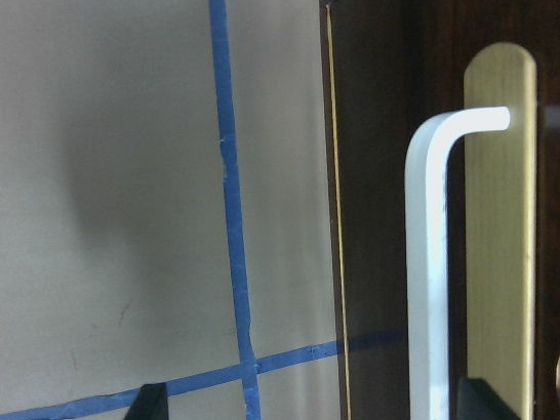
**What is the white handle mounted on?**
The white handle is mounted on a long gold-coloured plate with rounded ends.

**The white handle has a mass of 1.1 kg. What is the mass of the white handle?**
The white handle has a mass of 1.1 kg.

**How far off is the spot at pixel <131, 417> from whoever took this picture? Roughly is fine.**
12cm

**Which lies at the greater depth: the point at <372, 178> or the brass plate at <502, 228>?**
the point at <372, 178>

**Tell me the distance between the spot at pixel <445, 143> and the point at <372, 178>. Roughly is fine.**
10cm

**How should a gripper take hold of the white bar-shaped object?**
Grip around its long straight bar

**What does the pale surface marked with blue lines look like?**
A smooth, light grey floor or panel

